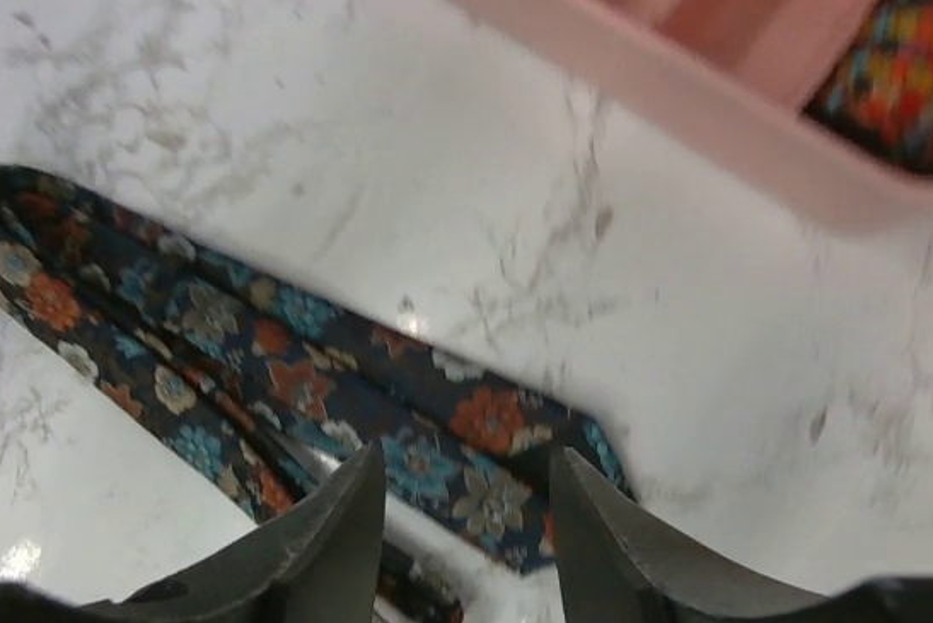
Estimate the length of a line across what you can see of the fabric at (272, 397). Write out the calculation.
Actual size: about 10.8 cm
Opposite edges: (228, 497), (318, 298)
Apparent size = sqrt((318 - 228)^2 + (497 - 298)^2) = 218 px
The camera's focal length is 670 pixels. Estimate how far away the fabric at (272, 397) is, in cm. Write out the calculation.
Distance from the camera = focal length * actual size / apparent size = 670 * 10.8 / 218 = 33.2 cm
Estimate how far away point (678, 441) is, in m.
0.29
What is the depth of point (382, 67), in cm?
33.5
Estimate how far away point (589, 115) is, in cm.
31.2
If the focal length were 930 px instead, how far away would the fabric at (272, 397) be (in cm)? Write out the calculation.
Distance from the camera = focal length * actual size / apparent size = 930 * 10.8 / 218 = 46.1 cm
